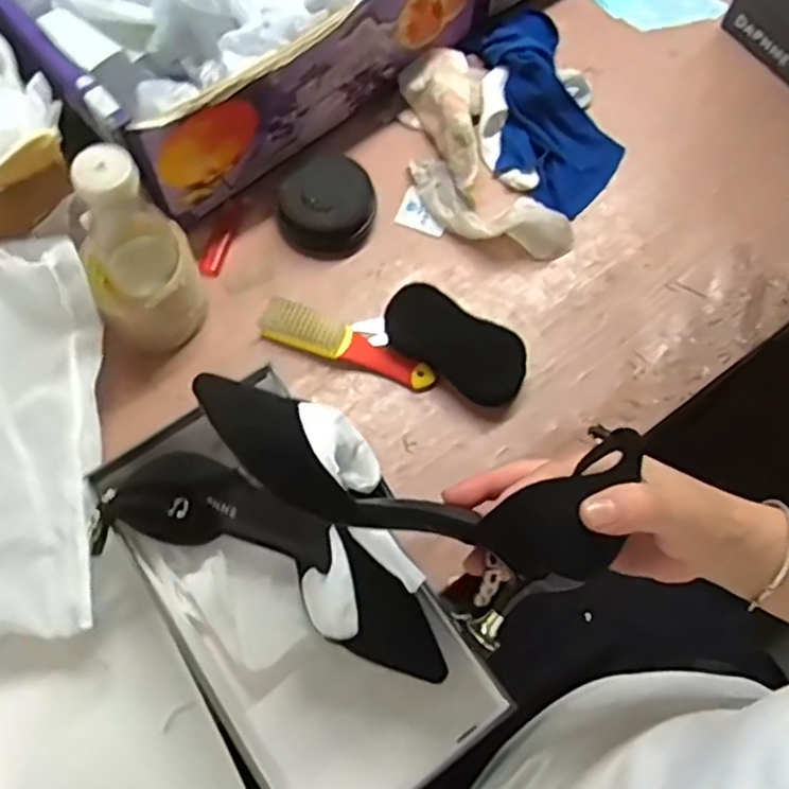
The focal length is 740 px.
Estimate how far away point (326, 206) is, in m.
0.663
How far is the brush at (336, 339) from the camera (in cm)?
64.0
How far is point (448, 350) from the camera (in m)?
0.622
